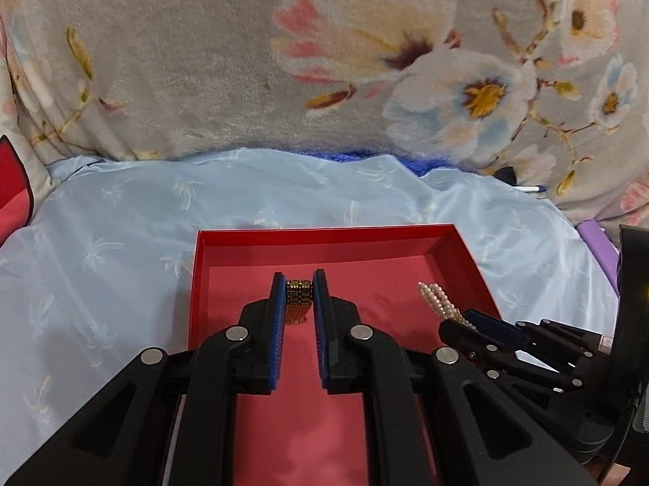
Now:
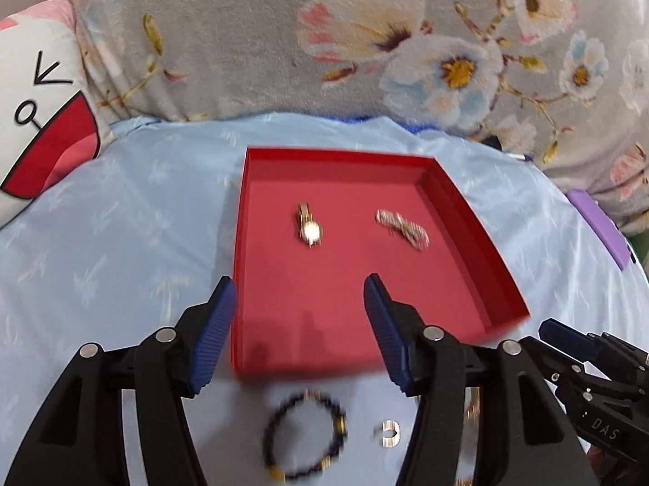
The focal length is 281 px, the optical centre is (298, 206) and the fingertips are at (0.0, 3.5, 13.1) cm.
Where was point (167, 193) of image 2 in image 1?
[105, 287]
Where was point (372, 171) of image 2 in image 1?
[371, 247]
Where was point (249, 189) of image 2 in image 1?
[203, 287]
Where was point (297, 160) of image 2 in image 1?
[266, 244]
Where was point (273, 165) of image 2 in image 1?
[233, 252]
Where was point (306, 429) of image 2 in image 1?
out of view
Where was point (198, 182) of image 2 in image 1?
[142, 269]
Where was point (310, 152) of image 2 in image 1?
[283, 233]
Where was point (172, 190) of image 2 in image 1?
[111, 282]
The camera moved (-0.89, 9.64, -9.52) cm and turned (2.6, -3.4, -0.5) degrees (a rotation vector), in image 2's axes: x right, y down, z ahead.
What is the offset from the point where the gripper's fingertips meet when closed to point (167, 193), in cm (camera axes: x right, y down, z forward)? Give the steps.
Match in image 1: (105, 287)
Lens distortion: too large to triangulate
Depth by eye ≈ 29.8 cm
Right of the camera ≈ -15.1 cm
Down from the camera ≈ -1.5 cm
Offset = (right, down, depth) − fingertips = (-15.1, -1.5, 29.8) − (0.0, 3.5, 13.1) = (-15.1, -5.0, 16.7) cm
Is that point where the fingertips would close? no
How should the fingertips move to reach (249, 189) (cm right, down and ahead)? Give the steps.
Match in image 1: (203, 287)
Lens distortion: small
Without the rotation = (203, 287) rotated by (-2.6, 3.4, 0.5) degrees = (219, 299)
Disparity in y = 299 − 189 = 110 px
Pixels from centre = 299 − 206 = 93 px
Depth = (focal length × move down − pixels from centre × move ahead) / disparity = (281 × 9.64 − 93 × (-9.52)) / 110 = (2708.84 − (-885.36)) / 110 = 3594.2 / 110 = 32.7 cm
Right of the camera = (x − centre x) × depth / focal length = (249 − 298) × 32.7 / 281 = -5.7 cm
Down from the camera = (y − centre y) × depth / focal length = (189 − 206) × 32.7 / 281 = -2.0 cm
Offset = (right, down, depth) − fingertips = (-5.7, -2.0, 32.7) − (0.0, 3.5, 13.1) = (-5.7, -5.5, 19.6) cm
Is that point where the fingertips would close? no
